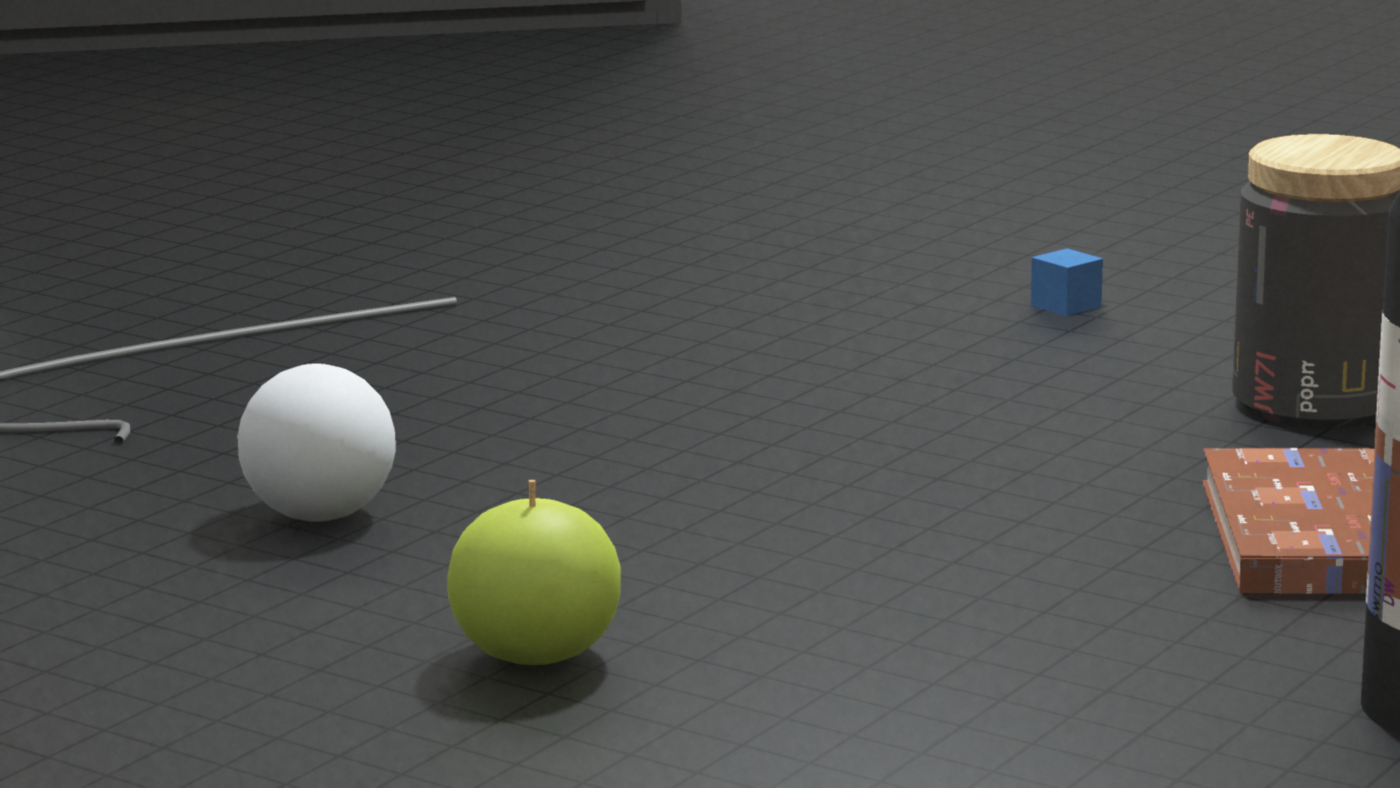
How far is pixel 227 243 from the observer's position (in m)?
1.87

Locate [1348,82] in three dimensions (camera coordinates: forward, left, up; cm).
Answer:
(223.8, -42.9, 20.6)

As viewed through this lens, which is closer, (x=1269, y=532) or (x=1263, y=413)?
(x=1269, y=532)

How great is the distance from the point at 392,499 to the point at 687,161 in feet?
2.03

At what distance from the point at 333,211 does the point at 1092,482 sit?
611 millimetres

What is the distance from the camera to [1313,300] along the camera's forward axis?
1.53 m

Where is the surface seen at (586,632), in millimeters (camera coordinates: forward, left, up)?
(1269, 43, -89)

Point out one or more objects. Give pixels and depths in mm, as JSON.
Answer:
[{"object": "block", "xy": [1066, 282], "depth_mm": 1722}]

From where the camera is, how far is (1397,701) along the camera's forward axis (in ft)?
3.99

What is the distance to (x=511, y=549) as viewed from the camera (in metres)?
1.26

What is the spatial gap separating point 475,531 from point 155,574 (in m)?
0.18

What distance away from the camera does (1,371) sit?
5.365 ft

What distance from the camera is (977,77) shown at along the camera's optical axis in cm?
226.1

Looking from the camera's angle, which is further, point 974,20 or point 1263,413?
point 974,20

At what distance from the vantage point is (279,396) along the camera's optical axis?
4.639 feet

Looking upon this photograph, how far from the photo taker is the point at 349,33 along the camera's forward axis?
239.8 cm

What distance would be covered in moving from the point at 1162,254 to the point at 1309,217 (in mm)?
320

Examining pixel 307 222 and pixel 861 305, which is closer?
pixel 861 305
